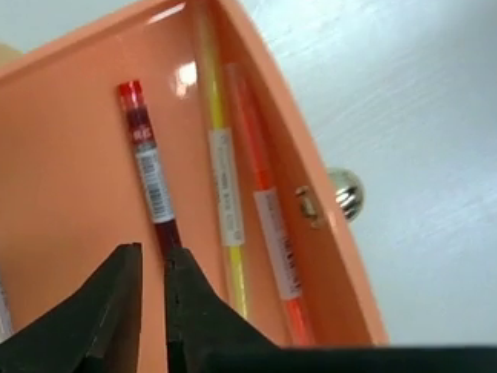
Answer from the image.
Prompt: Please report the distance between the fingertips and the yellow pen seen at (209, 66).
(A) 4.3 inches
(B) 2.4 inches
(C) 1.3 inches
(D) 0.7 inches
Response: A

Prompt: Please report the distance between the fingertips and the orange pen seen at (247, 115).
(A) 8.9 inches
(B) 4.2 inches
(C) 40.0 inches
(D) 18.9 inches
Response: B

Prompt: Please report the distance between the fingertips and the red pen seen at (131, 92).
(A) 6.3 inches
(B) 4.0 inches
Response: B

